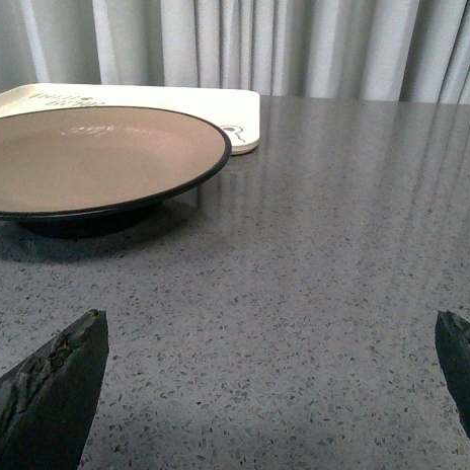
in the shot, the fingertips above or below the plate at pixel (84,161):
below
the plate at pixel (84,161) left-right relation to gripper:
left
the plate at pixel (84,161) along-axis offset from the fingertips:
9 in
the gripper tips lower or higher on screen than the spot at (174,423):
higher
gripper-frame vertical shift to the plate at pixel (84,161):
down by 2 in
